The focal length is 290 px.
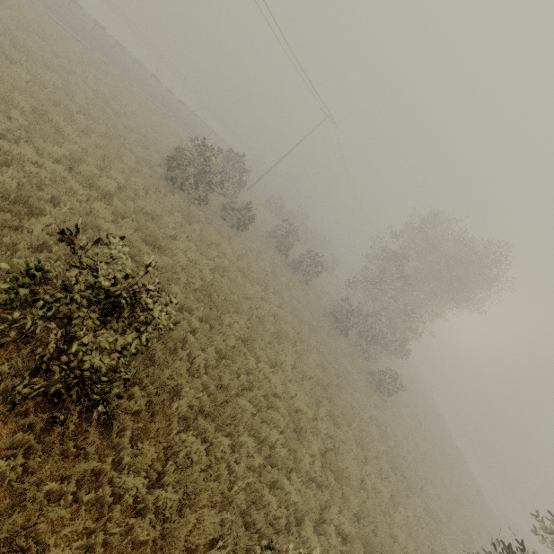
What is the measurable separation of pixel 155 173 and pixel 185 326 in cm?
990

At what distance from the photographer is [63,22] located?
19339mm

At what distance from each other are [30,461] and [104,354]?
194cm

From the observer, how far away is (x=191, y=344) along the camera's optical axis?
8583 mm

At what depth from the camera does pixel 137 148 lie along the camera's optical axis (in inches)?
569

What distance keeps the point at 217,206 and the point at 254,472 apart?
1607cm

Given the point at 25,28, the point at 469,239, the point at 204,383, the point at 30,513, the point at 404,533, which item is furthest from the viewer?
the point at 469,239

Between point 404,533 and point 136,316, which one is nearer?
point 136,316

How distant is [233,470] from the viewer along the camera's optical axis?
6.92 metres

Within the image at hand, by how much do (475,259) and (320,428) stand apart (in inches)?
716

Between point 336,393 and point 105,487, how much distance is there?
11.6 meters

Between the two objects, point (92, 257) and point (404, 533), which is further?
point (404, 533)

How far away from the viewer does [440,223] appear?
2522 centimetres

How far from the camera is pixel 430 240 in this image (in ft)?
77.2

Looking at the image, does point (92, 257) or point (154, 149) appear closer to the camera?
point (92, 257)

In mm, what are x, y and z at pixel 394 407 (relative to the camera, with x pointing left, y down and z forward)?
(-9458, 10479, 22978)

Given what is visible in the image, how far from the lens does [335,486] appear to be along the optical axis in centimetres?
948

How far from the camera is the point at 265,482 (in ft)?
24.9

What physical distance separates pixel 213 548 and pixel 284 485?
8.72 ft

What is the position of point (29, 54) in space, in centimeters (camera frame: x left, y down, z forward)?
(1076, -966, 1259)

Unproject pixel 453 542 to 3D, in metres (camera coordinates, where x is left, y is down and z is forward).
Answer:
(-8.61, 12.95, 13.83)

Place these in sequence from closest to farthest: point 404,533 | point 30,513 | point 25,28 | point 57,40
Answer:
point 30,513 → point 404,533 → point 25,28 → point 57,40
